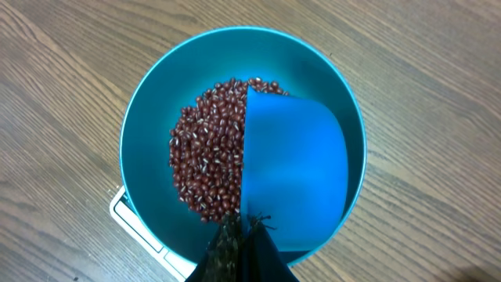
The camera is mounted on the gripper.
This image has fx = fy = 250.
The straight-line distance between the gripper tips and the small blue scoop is 3 cm.
